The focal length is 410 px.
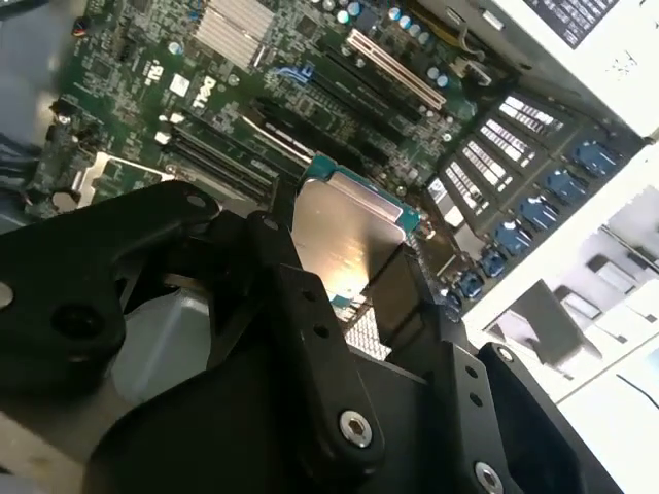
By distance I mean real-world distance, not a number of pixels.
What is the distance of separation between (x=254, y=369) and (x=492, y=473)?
0.044m

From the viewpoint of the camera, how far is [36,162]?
35.7 cm

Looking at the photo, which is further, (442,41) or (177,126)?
(177,126)

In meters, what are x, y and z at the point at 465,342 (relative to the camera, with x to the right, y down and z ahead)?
(0.037, 0.026, 0.110)

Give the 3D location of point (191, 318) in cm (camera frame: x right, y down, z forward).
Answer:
(-13.7, 7.2, 40.4)

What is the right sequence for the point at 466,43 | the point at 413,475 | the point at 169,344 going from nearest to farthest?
the point at 413,475 < the point at 466,43 < the point at 169,344

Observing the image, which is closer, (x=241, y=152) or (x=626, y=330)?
(x=241, y=152)

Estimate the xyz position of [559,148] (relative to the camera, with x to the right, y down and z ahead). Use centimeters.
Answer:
(13.1, -5.5, 22.9)

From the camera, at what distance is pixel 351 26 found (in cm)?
29.0

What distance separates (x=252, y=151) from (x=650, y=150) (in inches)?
10.35

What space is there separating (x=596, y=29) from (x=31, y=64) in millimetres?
379

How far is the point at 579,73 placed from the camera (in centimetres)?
17.1

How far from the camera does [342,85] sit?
312 mm

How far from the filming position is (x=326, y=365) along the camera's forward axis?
0.071 m

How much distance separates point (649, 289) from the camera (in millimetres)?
451

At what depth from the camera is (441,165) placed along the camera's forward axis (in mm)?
346

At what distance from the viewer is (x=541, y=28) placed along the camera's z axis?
0.529 ft

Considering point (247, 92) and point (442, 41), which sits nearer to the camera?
point (442, 41)

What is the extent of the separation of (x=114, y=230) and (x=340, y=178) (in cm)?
7.3

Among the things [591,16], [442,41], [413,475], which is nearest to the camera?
[413,475]

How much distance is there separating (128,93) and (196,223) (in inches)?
10.66

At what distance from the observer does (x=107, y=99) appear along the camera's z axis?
12.48 inches

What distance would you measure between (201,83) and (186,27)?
39 millimetres
